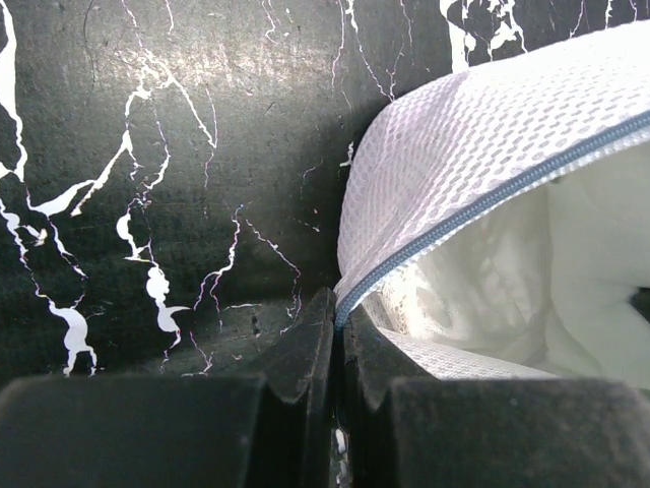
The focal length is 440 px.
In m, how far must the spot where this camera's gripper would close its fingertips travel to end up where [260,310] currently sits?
0.064

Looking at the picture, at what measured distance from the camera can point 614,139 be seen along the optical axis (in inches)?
4.04

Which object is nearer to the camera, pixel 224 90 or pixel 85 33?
pixel 85 33

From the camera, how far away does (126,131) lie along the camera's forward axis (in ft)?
0.546

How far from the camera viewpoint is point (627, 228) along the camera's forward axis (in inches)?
5.59

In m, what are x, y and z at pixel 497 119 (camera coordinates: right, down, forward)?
(0.049, -0.036, 0.124)

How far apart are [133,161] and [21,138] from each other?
0.116 ft

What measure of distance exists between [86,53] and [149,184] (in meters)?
0.049

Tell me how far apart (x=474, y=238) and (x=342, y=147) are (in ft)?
0.238

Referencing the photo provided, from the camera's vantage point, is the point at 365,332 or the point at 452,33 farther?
the point at 452,33

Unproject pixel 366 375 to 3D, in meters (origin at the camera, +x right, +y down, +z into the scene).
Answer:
(0.007, 0.023, 0.077)

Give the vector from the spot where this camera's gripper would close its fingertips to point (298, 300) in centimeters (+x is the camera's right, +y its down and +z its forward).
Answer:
(-1.7, 0.8, 6.0)

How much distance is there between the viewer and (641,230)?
137 mm

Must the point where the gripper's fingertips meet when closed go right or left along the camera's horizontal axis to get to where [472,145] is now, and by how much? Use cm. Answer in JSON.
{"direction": "right", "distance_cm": 3.7}

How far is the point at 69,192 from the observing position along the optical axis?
0.162 meters

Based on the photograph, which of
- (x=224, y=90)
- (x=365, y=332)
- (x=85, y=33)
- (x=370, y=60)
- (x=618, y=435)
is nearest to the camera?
(x=618, y=435)

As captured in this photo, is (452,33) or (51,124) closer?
(51,124)

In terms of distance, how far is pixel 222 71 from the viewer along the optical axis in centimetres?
17.7

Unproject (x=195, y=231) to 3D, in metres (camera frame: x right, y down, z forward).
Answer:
(-0.053, -0.005, 0.184)

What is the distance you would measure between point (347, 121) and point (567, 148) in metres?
0.115

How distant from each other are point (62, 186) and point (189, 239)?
0.048 meters

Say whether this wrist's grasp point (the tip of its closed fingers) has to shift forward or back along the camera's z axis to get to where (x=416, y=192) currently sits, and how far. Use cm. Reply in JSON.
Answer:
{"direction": "back", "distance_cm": 2.4}

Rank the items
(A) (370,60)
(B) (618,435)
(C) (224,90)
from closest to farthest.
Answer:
1. (B) (618,435)
2. (C) (224,90)
3. (A) (370,60)

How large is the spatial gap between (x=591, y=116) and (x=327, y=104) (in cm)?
11.5

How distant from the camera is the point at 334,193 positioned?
20.7cm

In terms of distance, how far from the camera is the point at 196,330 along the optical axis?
0.191m

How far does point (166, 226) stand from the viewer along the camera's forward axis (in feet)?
0.586
